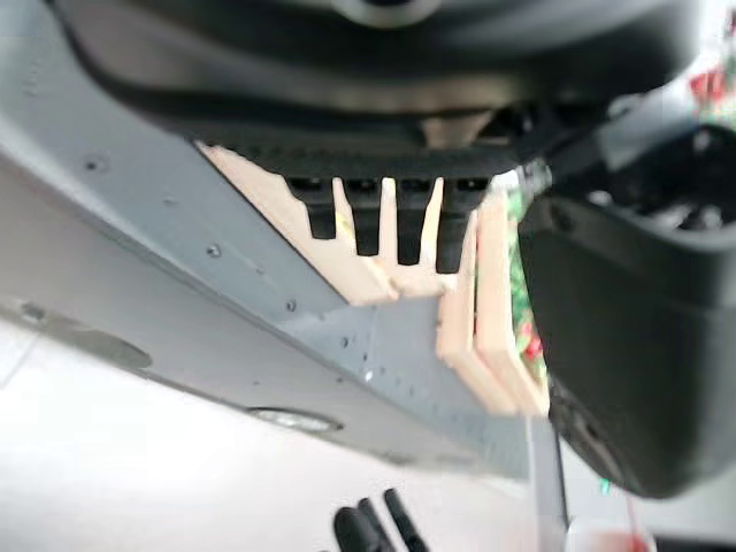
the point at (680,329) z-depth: 6.4 cm
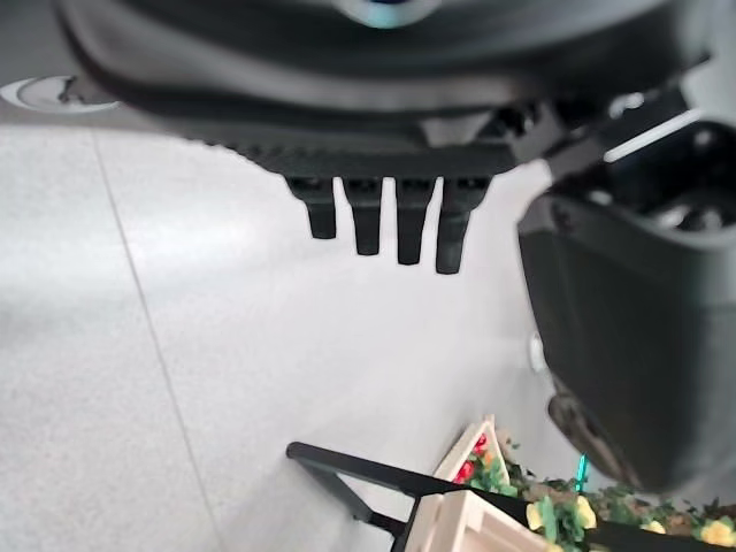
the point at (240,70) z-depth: 5.0 cm
